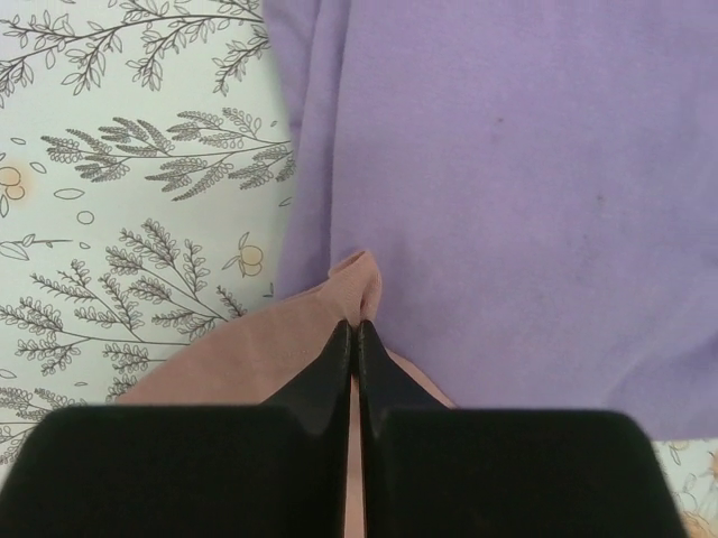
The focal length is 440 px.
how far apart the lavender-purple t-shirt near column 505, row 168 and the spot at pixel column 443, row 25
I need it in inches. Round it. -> 2 inches
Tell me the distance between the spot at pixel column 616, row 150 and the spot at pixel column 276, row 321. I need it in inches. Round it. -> 6 inches
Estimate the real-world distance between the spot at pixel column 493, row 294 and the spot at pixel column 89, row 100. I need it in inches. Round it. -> 7 inches
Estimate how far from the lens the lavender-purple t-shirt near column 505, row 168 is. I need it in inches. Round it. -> 6 inches
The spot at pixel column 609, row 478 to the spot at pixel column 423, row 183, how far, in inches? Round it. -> 5 inches
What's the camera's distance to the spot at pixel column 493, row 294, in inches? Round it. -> 6 inches
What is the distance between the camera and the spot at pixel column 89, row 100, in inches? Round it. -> 7 inches
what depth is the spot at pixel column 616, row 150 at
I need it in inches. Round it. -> 6 inches
